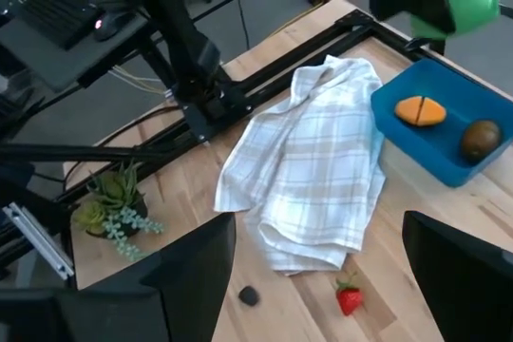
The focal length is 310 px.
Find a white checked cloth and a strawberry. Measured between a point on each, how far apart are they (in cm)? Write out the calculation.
White checked cloth: pixel (301, 175), depth: about 49.5 cm
Strawberry: pixel (348, 293), depth: about 37.5 cm
Difference across the image: about 15.2 cm
Depth difference = 49.5 - 37.5 = 12.0 cm
Total distance = sqrt(difference across the image^2 + depth difference^2) = sqrt(15.2^2 + 12.0^2) = 19.4 cm
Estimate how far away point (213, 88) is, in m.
0.561
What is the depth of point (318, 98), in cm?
55.3
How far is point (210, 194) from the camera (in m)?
0.546
